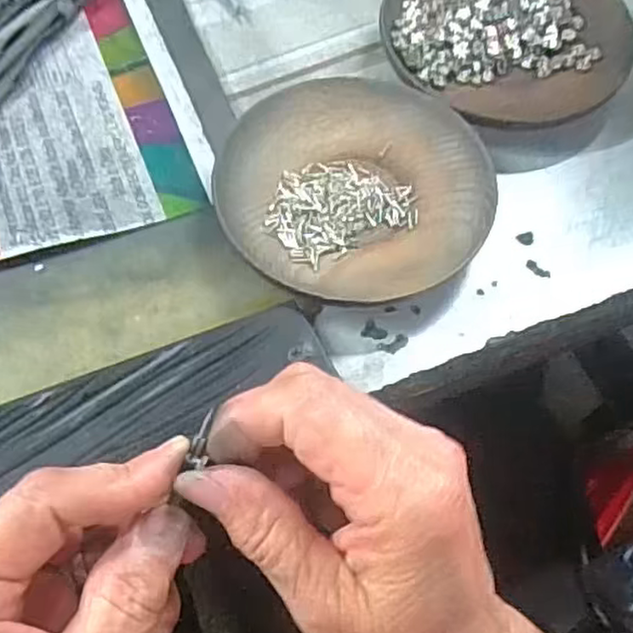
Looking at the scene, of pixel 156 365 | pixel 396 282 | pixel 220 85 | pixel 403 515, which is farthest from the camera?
pixel 220 85

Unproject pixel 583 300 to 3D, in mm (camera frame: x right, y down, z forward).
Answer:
(110, -3, 291)

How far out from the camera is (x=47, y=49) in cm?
34.0

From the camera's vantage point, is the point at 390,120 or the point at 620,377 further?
the point at 620,377

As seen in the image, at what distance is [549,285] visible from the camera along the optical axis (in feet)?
0.967

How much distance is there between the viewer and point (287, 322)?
0.262 meters

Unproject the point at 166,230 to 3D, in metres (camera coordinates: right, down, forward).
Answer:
(-0.066, -0.035, 0.293)

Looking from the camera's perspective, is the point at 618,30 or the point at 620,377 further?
the point at 620,377

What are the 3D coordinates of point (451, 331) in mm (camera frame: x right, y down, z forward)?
(54, 9, 280)

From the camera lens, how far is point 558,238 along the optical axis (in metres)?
0.308

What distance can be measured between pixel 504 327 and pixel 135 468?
17.2 centimetres

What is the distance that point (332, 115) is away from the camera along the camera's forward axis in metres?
0.323

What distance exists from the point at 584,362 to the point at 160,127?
61.3 centimetres

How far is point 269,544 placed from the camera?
0.557 ft

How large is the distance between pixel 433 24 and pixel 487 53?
0.029 meters

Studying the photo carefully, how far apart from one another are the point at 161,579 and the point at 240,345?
110 mm

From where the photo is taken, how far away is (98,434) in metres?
0.232

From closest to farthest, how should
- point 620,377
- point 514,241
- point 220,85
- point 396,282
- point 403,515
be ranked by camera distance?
point 403,515
point 396,282
point 514,241
point 220,85
point 620,377

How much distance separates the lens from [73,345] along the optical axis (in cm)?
26.1

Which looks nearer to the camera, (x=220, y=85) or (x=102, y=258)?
(x=102, y=258)

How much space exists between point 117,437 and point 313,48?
0.737 feet

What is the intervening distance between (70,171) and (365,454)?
0.689ft

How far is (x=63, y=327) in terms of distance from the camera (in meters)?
0.265
